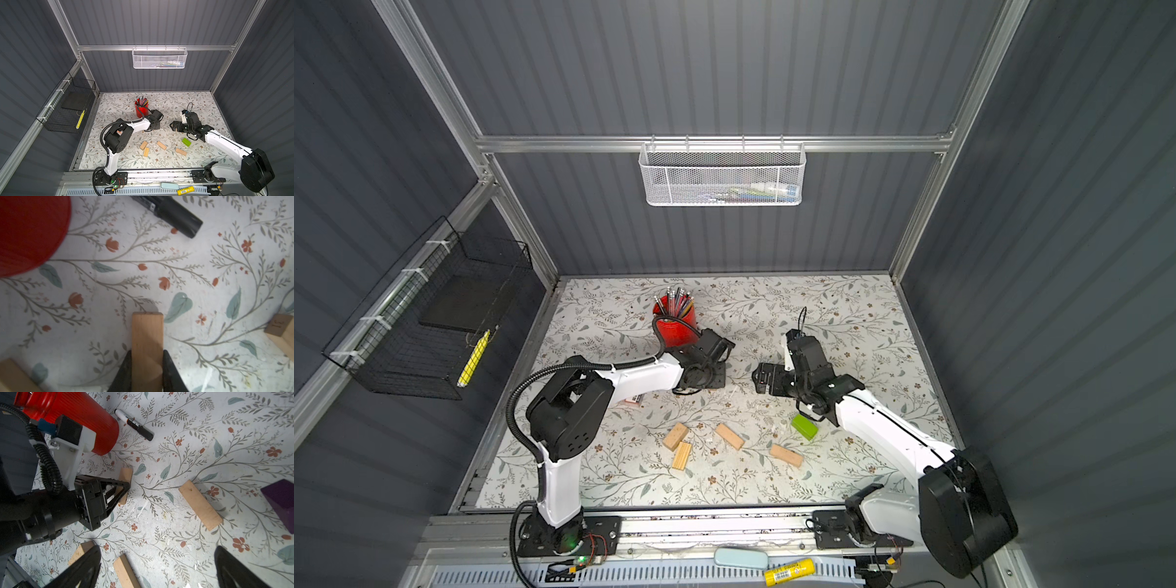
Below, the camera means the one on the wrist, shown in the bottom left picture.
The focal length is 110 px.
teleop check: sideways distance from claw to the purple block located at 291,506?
Right 143 millimeters.
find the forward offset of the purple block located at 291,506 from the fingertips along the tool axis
36 millimeters.
